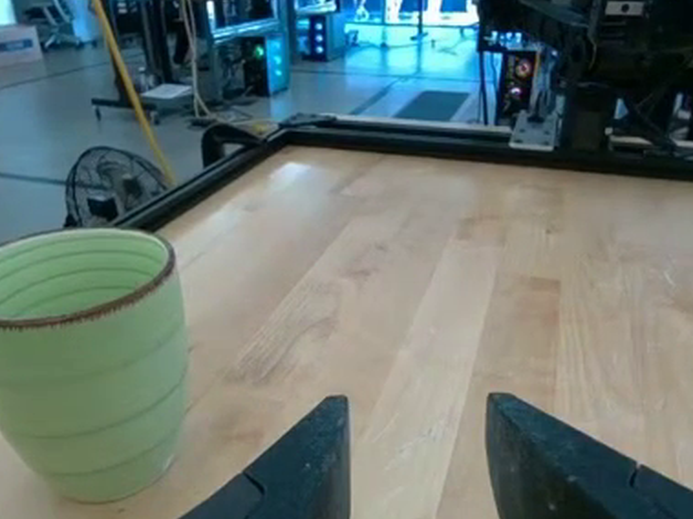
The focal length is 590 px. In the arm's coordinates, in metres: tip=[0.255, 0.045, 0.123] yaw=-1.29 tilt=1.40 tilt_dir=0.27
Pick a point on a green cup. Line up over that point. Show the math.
Green cup: at (112, 386)
Where the gripper would land: below the picture
Error right in the picture ~ -0.104 m
Error up in the picture ~ 0.097 m
Picture right, in the arm's axes = (cos(yaw), sin(yaw)) = (cos(-1.29), sin(-1.29)) = (0.277, -0.961)
Picture up, in the arm's axes = (-sin(yaw), cos(yaw)) = (0.961, 0.277)
Move = error right * picture right + error up * picture up = -0.104 * (0.277, -0.961) + 0.097 * (0.961, 0.277) = (0.064, 0.127) m
Target = tip + move = (0.255, 0.045) + (0.064, 0.127) = (0.319, 0.172) m
Distance to move = sqrt(0.064**2 + 0.127**2) = 0.142 m
Already lined up (within 0.02 m)? 0.142 >= 0.02, so no
